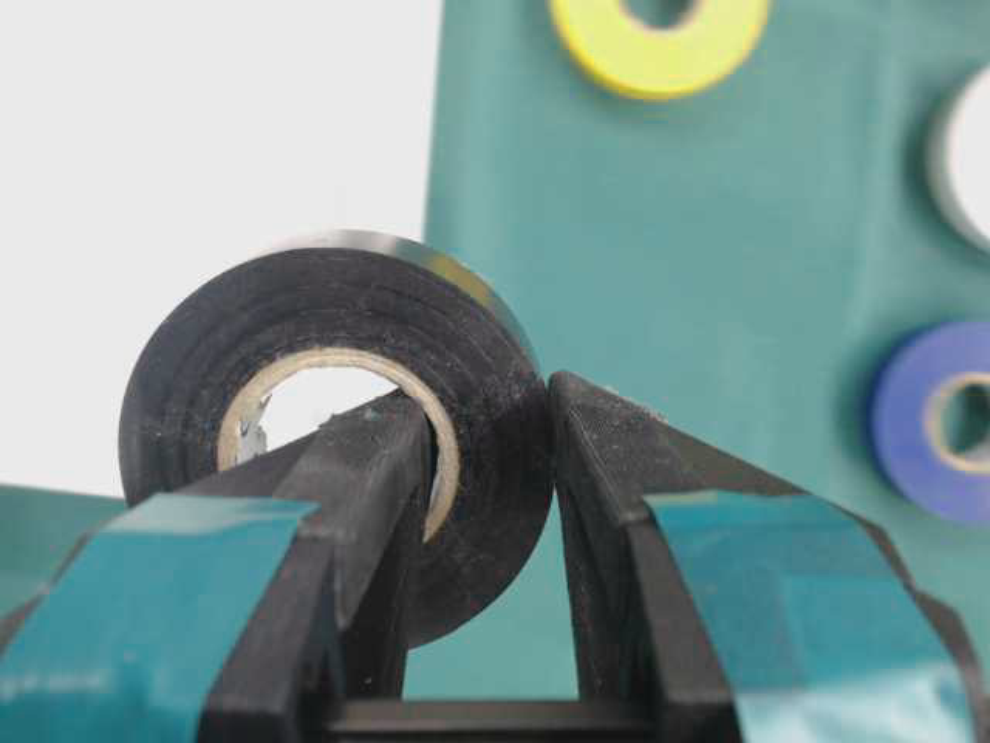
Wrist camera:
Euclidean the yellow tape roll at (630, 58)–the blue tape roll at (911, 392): 6.4 in
